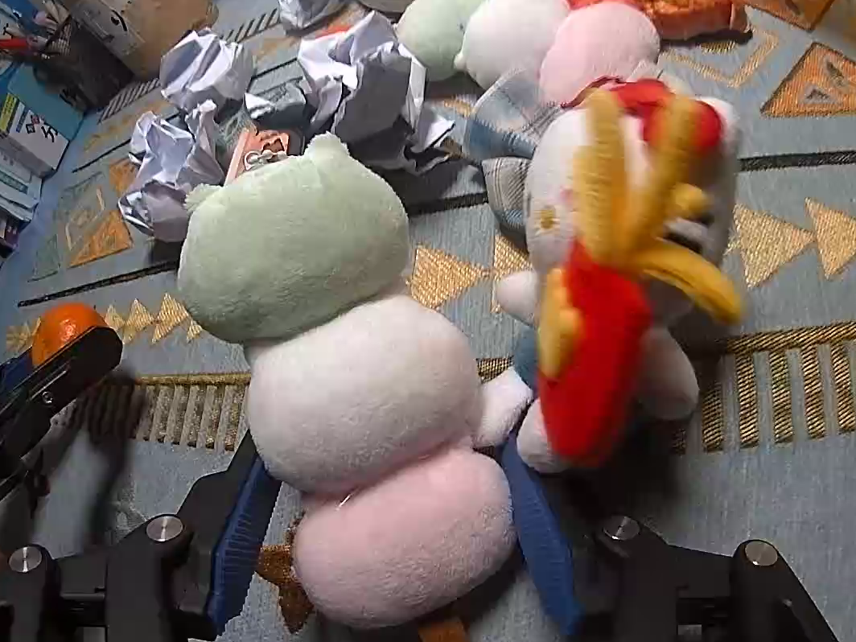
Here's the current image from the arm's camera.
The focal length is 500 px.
**Question:** Is the pale plush toy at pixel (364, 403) over 11 centimeters across?
**Answer:** no

**Question:** Compared with the pale plush toy, is the Hello Kitty plush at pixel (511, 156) on the right or the left in the picture?
**Answer:** right

**Question:** To bring the Hello Kitty plush over to the pale plush toy, does the robot need to move it down or up in the image?
**Answer:** down

**Question:** Suppose the Hello Kitty plush doesn't move. Would the pale plush toy have to travel farther from the camera or closer to the camera to reach it?
**Answer:** farther

